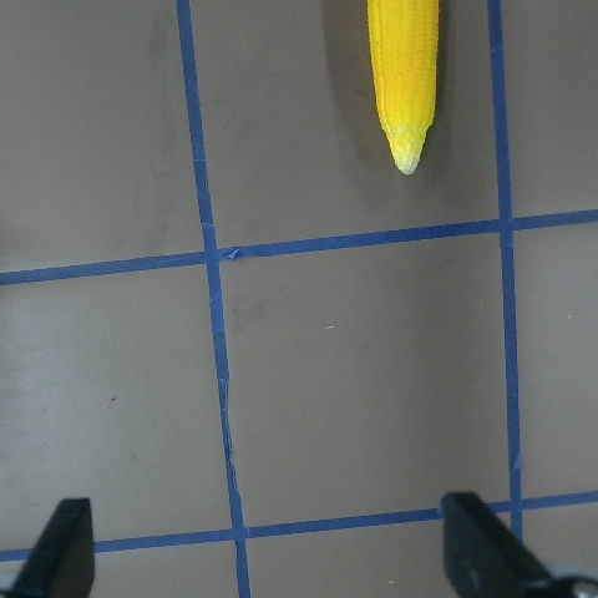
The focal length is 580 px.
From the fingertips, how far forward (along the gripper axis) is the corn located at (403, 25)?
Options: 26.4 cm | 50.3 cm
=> 26.4 cm
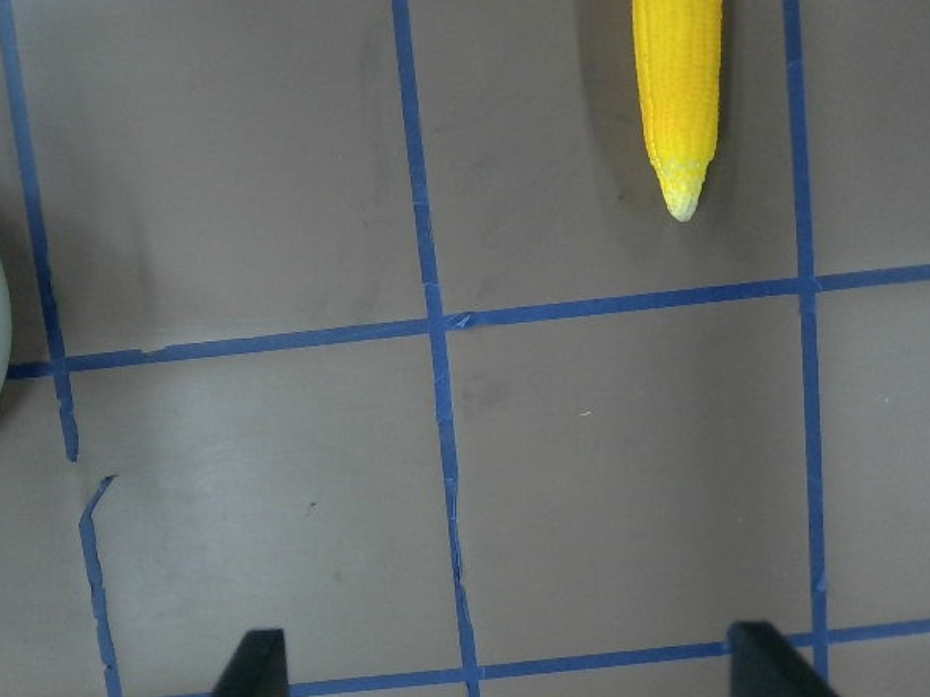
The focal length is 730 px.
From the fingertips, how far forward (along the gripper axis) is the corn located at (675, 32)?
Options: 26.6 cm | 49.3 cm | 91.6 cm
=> 26.6 cm
